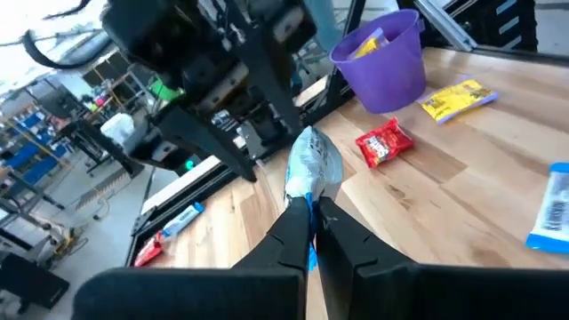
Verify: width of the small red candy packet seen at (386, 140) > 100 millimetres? no
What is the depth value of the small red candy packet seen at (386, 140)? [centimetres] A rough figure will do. Maybe 42 centimetres.
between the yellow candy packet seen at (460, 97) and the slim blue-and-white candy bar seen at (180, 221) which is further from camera I think the slim blue-and-white candy bar.
